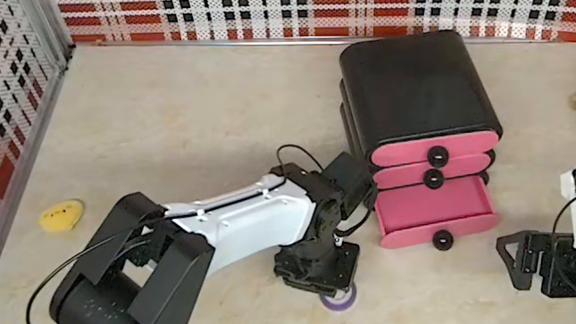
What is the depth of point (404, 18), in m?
1.270
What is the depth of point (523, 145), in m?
1.088
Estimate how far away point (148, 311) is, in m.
0.499
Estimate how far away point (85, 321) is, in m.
0.509
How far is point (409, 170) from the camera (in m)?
0.922
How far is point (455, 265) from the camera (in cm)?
95.1
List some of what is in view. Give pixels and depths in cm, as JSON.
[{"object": "black pink drawer cabinet", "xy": [422, 120], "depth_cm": 92.4}]
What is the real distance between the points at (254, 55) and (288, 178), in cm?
59.3
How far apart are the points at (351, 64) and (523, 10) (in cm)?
42.9
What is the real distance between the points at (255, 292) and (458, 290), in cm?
28.9
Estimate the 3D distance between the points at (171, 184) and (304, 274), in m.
0.365
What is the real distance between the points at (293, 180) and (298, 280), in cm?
20.5
